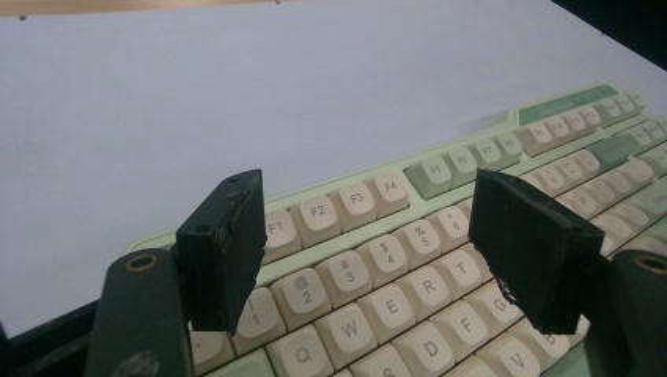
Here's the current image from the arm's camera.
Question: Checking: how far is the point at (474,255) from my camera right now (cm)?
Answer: 15.0 centimetres

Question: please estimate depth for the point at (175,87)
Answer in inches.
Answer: 9.0 inches

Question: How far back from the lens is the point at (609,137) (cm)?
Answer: 23.0 centimetres

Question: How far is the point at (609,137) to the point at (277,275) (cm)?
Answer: 24.1 centimetres

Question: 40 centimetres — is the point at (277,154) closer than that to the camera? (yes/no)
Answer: Yes

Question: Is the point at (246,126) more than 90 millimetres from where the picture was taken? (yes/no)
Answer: Yes

